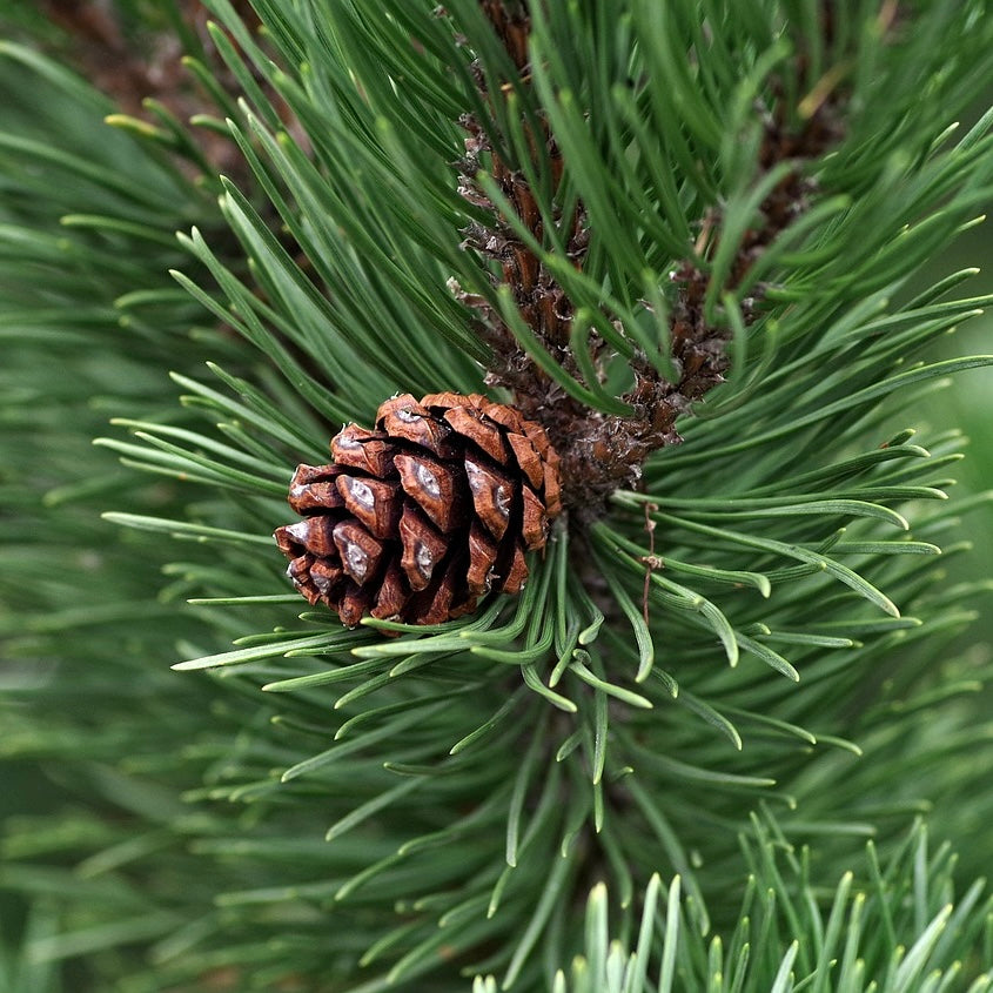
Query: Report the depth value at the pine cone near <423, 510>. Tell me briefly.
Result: Estimated at 235 mm.
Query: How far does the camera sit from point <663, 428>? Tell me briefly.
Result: Roughly 246 mm from the viewpoint.
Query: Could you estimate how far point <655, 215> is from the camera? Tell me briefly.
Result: Somewhere near 217 mm.
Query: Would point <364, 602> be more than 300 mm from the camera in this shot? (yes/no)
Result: No
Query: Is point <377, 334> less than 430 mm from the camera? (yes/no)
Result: Yes
